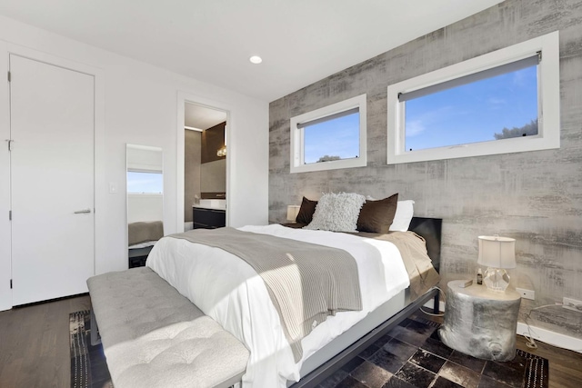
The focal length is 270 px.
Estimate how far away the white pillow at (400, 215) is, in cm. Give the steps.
Edge pixels: (408, 199), (398, 231)
True size ≈ 33.4 cm
Size in the image = √((408 − 398)² + (231 − 199)²) = 34 px
Distance from the camera = focal length × true size / size in the image = 270 × 33.4 / 34 = 265.2 cm
